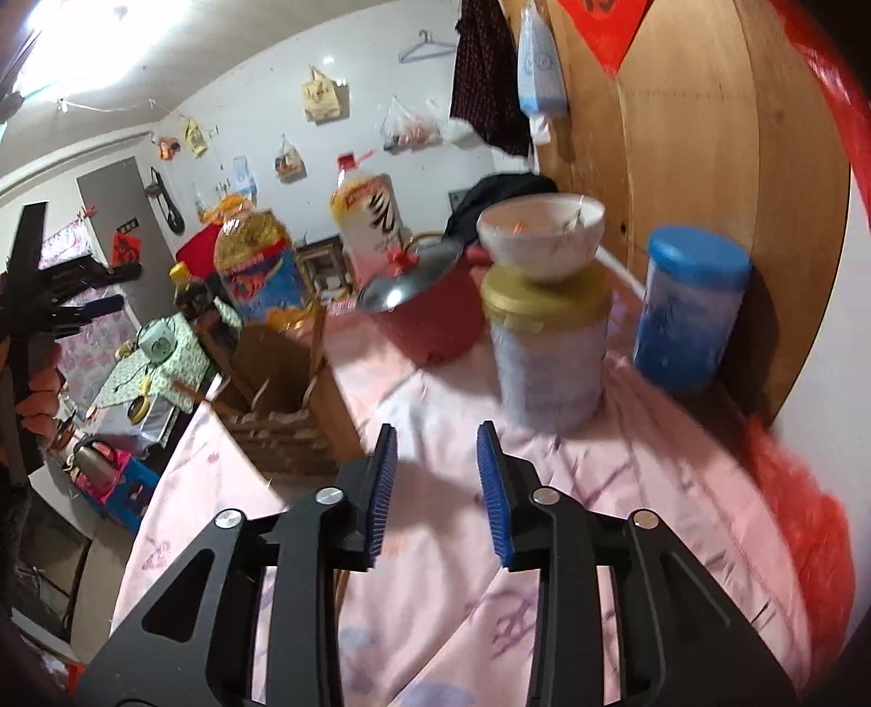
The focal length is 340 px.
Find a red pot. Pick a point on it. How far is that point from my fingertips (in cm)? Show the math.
Where the fingertips would meet: at (438, 440), depth ≈ 12.9 cm
Red pot: at (424, 303), depth ≈ 41.2 cm
Ahead = object depth − fingertip depth = 41.2 − 12.9 = 28.3 cm
Right of the fingertips ≈ -1.5 cm
Down from the fingertips ≈ -9.2 cm
Distance = √(ahead² + right² + down²) = √(28.3² + (-1.5)² + (-9.2)²) = 29.8 cm
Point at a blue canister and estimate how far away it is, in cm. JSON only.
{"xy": [697, 271], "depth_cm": 24.5}
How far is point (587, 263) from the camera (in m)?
0.26
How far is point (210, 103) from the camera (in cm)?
171.4
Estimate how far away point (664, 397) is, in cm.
33.3
